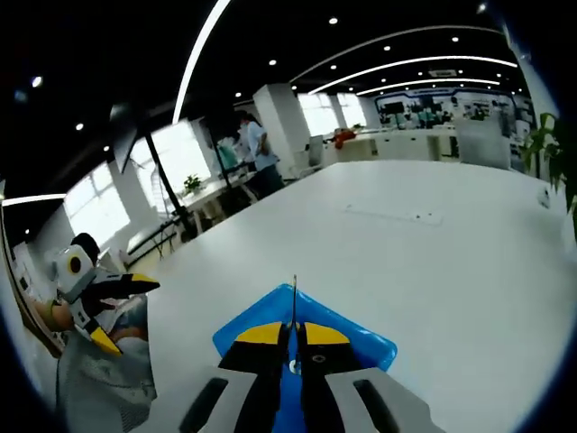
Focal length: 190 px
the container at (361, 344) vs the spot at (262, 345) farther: The container at (361, 344)
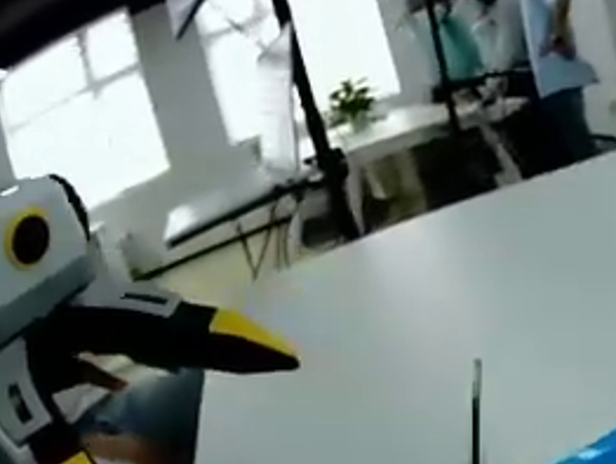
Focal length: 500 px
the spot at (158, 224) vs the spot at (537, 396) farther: The spot at (158, 224)
